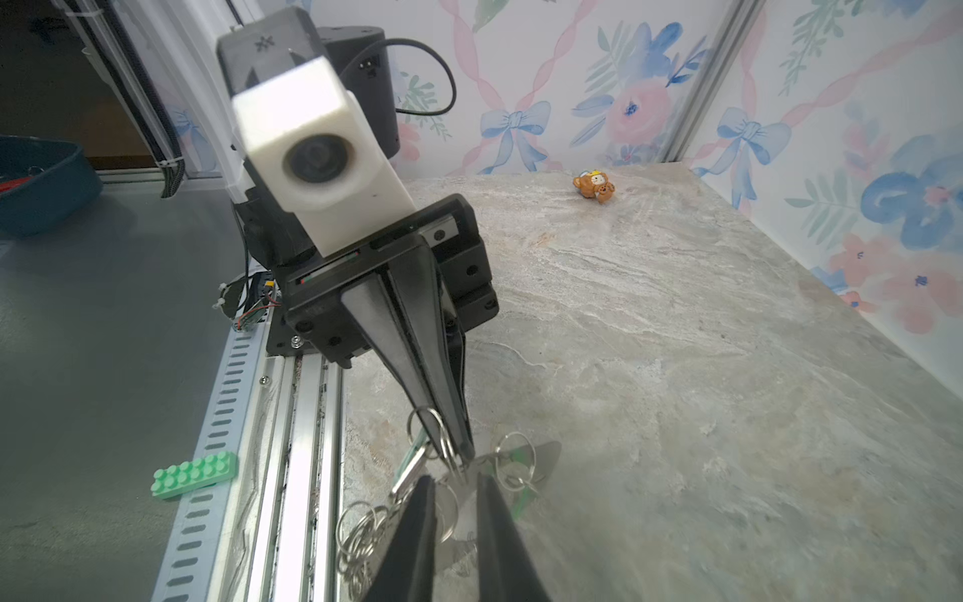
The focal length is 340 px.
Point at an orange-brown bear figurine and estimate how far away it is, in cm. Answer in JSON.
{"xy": [595, 187], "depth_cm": 61.3}
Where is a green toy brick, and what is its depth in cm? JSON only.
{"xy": [193, 473], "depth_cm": 29.7}
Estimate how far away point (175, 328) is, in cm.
41.5
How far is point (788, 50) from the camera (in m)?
0.562
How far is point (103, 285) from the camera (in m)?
0.451
